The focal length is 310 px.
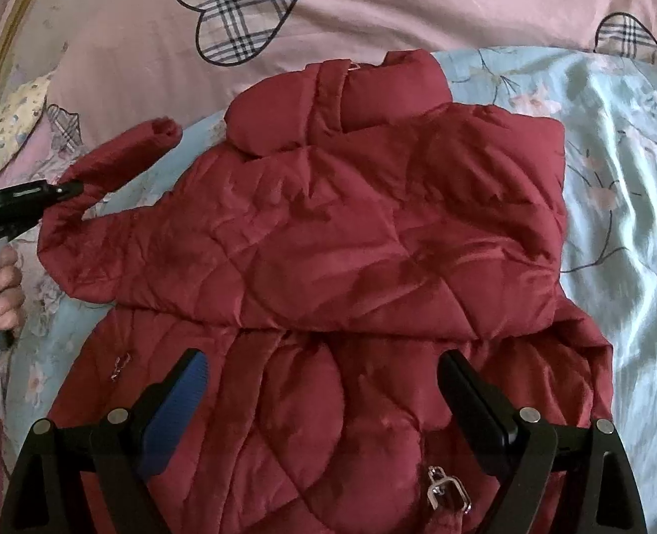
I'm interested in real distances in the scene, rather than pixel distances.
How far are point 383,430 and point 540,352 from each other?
0.307 ft

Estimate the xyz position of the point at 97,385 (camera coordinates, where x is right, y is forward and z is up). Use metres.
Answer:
(-0.233, 0.228, -0.121)

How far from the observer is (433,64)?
0.256m

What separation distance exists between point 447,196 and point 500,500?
183 millimetres

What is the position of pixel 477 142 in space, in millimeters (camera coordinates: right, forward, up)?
(98, 171, 81)

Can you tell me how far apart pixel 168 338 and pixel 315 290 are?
0.135 m

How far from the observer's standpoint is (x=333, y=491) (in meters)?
0.127

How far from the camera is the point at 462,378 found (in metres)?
0.089

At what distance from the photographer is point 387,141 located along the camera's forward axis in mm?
215

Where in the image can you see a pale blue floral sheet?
(638, 224)

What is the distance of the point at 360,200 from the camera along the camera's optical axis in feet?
0.705

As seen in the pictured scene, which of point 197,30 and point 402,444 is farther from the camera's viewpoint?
point 197,30

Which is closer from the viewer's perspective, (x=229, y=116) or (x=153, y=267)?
(x=153, y=267)

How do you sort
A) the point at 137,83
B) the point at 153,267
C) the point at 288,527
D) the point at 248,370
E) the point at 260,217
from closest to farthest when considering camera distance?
the point at 288,527 < the point at 248,370 < the point at 260,217 < the point at 153,267 < the point at 137,83

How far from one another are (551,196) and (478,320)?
0.099 meters

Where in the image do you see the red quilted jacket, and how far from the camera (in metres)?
[364,234], 0.200 metres

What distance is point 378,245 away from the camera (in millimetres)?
194

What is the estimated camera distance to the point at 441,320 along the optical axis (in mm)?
151

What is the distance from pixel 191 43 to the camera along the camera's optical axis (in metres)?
0.336
